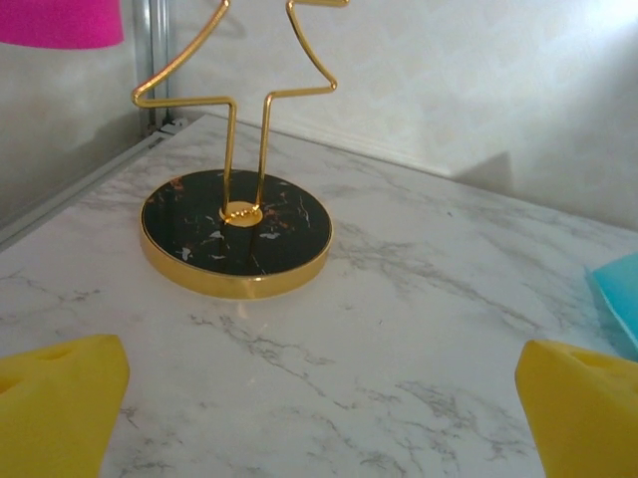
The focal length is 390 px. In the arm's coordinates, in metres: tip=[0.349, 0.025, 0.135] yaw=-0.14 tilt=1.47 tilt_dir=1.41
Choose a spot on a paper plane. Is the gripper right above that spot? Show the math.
Paper plane: pixel (620, 303)
Where the gripper would land: below the image
Offset right in the image ≈ 0.274 m
Offset up in the image ≈ 0.175 m
Image right, in the arm's axes = (cos(yaw), sin(yaw)) = (cos(-0.14), sin(-0.14)) = (0.990, -0.140)
Image up, in the arm's axes = (-sin(yaw), cos(yaw)) = (0.140, 0.990)
Move = offset right * image right + offset up * image up = 0.274 * (0.990, -0.140) + 0.175 * (0.140, 0.990) = (0.296, 0.135) m
New position = tip + move = (0.349, 0.025) + (0.296, 0.135) = (0.645, 0.160) m
Length of the move = sqrt(0.296^2 + 0.135^2) = 0.325 m
Lined up (within 0.02 m)? 0.325 >= 0.02, so no
